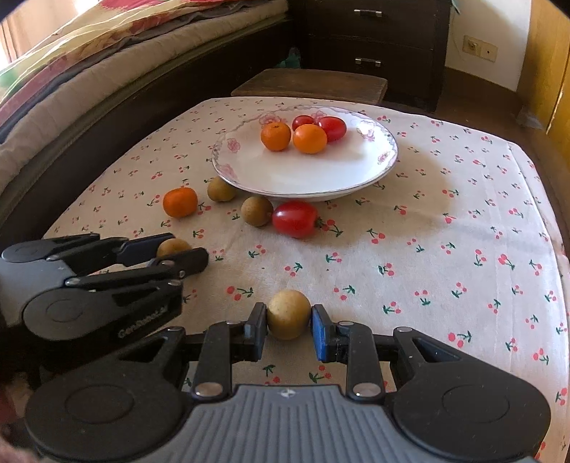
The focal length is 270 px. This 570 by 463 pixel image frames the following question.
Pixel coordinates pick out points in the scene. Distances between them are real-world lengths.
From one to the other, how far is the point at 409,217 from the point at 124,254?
232 millimetres

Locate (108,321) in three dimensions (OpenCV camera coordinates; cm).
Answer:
(-7.1, 3.5, 8.6)

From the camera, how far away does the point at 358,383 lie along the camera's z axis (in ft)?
0.190

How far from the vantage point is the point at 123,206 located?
269 mm

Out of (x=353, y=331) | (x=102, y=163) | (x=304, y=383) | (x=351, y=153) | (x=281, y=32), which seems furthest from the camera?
(x=281, y=32)

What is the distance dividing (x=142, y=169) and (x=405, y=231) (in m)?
0.317

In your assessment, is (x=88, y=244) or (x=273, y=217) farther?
(x=273, y=217)

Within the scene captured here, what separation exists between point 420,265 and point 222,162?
0.203 meters

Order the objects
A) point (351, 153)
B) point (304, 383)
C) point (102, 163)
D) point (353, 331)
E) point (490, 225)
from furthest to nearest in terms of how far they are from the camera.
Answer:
point (102, 163), point (351, 153), point (490, 225), point (304, 383), point (353, 331)

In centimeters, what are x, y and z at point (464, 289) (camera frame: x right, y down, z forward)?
(13.5, 4.2, 16.6)

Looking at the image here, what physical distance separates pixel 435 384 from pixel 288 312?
8.8cm

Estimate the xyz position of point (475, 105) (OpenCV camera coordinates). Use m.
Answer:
(0.871, -0.597, 0.904)

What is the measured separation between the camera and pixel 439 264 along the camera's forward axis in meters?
0.183

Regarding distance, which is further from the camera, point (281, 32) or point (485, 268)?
point (281, 32)

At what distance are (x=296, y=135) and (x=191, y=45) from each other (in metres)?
0.403

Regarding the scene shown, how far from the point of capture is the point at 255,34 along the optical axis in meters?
0.624

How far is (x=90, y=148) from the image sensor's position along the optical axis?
1.045 ft

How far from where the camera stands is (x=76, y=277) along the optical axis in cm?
11.1

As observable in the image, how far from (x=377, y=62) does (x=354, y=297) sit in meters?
0.943

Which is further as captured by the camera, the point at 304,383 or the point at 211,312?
the point at 211,312

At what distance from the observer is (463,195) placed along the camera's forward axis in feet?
0.751

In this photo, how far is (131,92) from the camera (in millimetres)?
379

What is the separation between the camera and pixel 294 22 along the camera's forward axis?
2.536ft
